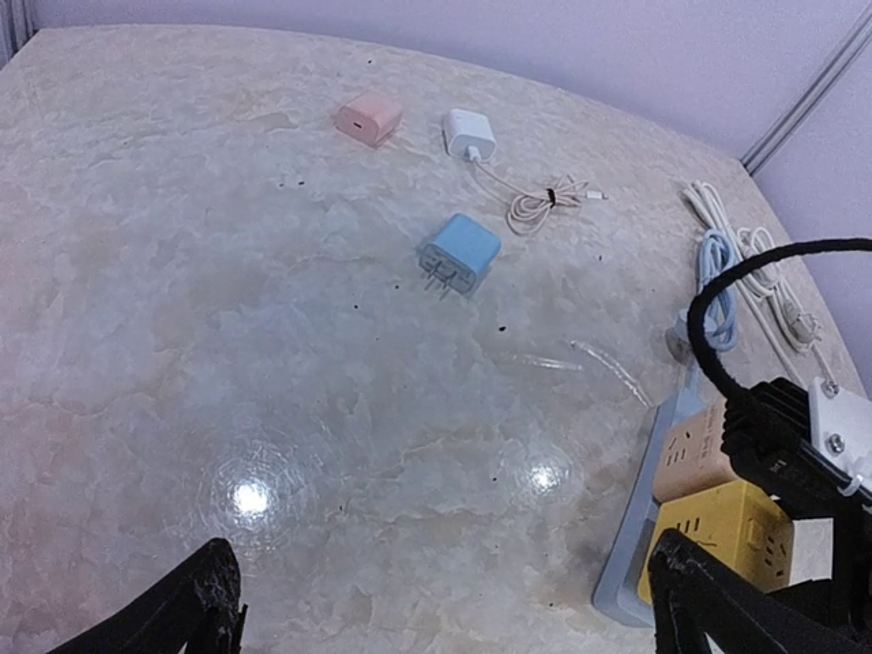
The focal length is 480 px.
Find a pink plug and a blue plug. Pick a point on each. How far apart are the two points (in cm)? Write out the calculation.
Pink plug: at (367, 119), depth ≈ 37.3 cm
Blue plug: at (458, 254), depth ≈ 32.1 cm
Difference in the image plane ≈ 14.4 cm
Depth difference = 37.3 − 32.1 = 5.2 cm
Straight-line distance = √(difference in the image plane² + depth difference²) = √(14.4² + 5.2²) = 15.3 cm
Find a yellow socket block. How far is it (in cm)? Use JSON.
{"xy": [725, 537], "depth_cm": 18.1}
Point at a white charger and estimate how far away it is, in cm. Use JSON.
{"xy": [469, 132], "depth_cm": 40.6}
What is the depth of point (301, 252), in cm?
31.2
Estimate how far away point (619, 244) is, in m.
0.436
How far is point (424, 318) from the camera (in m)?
0.316
